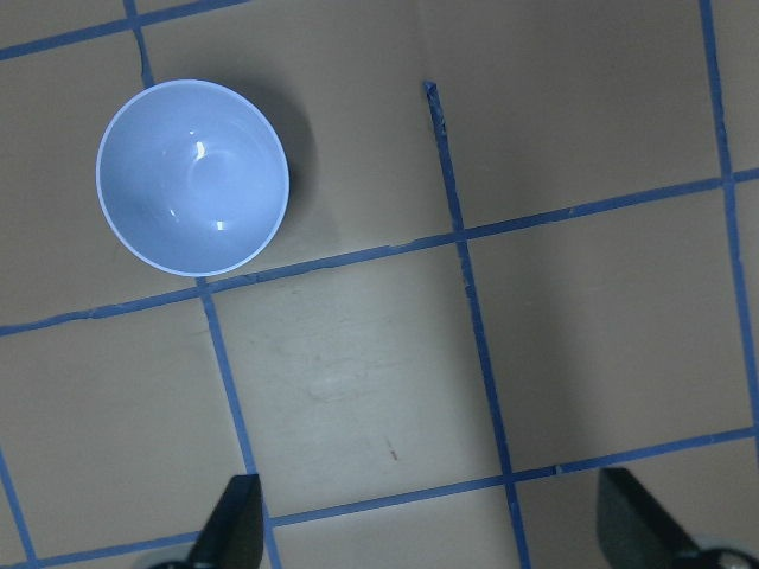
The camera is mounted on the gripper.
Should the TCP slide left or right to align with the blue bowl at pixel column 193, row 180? left
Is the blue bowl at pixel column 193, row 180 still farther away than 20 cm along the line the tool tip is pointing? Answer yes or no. yes
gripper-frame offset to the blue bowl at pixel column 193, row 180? 18.0 cm to the left, 11.3 cm up, 33.5 cm forward
